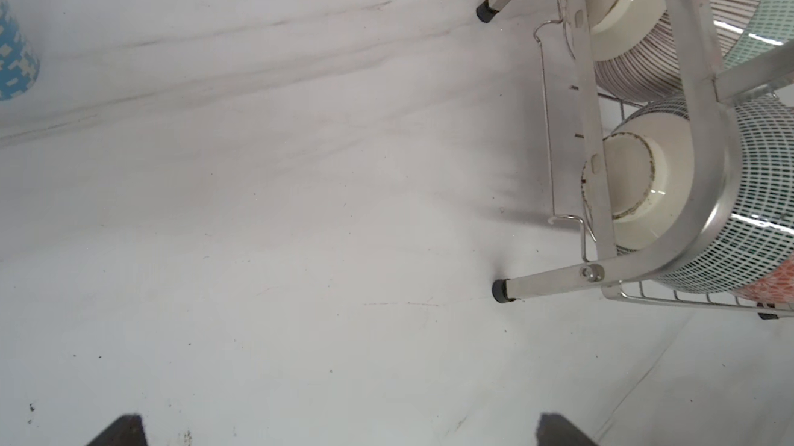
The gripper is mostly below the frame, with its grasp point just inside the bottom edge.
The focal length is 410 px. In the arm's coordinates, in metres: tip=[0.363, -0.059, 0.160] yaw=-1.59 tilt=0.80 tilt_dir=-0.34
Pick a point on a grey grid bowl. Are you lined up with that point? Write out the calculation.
Grey grid bowl: at (779, 191)
Where the gripper would land if lowered straight down: (256, 381)
Gap right in the image: about 0.220 m
Gap up in the image: about 0.083 m
Image right, in the arm's axes = (cos(yaw), sin(yaw)) = (cos(-1.59), sin(-1.59)) = (-0.019, -1.000)
Image up, in the arm's axes = (-sin(yaw), cos(yaw)) = (1.000, -0.019)
Move = gap right * image right + gap up * image up = 0.220 * (-0.019, -1.000) + 0.083 * (1.000, -0.019) = (0.079, -0.222) m
Goal = tip + move = (0.363, -0.059) + (0.079, -0.222) = (0.442, -0.281) m
Length of the move = sqrt(0.079^2 + (-0.222)^2) = 0.236 m
Lined up (within 0.02 m)? 0.236 >= 0.02, so no
